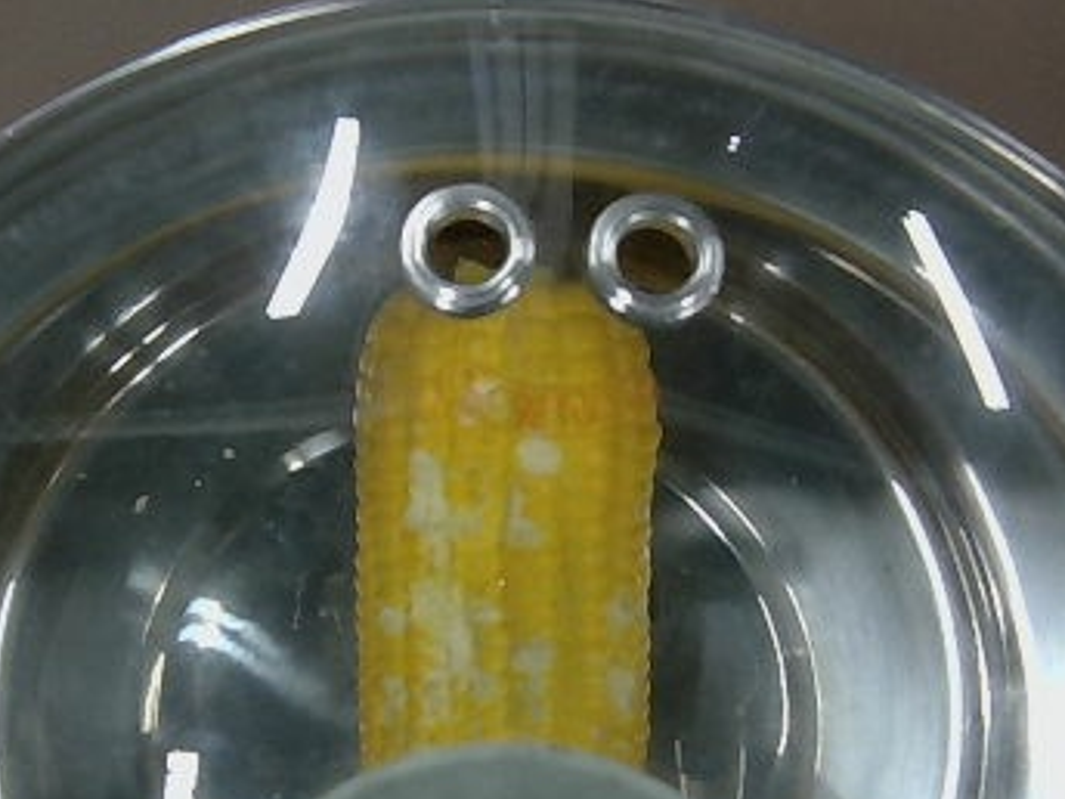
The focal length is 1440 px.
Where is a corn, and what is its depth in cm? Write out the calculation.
Position in the image: (506, 428)
Edge pixels: (360, 523), (648, 523)
Apparent size = 648 - 360 = 288 px
True size ~ 4.7 cm
Depth = focal length * true size / apparent size = 1440 * 4.7 / 288 = 23.5 cm
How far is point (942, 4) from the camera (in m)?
0.308
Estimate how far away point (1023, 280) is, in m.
0.190
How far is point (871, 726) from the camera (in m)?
0.274
